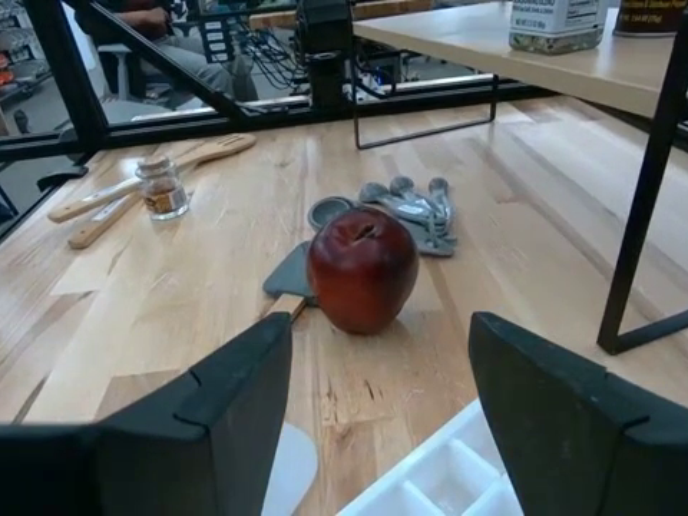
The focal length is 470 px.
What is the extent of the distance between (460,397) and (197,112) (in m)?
0.658

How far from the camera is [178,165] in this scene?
0.588 metres

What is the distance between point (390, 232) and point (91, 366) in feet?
0.695

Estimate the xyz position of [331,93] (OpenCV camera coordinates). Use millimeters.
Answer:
(-18, -244, 692)

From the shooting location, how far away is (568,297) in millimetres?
311

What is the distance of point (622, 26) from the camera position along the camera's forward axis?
0.324m

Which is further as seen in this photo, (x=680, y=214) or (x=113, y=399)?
(x=680, y=214)

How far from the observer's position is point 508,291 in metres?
0.321

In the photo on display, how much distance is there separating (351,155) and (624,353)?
39.8cm

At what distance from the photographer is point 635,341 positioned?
271 mm

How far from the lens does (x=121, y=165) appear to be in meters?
0.642

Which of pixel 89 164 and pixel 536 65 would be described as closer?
pixel 536 65

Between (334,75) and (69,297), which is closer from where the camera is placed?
(69,297)

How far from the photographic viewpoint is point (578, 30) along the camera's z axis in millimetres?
296

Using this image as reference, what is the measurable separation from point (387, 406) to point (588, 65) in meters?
0.224

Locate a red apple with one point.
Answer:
[363, 270]

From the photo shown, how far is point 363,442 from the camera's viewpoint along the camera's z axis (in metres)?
0.233

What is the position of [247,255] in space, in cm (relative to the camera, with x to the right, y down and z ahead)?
(-8.4, -0.2, 40.3)
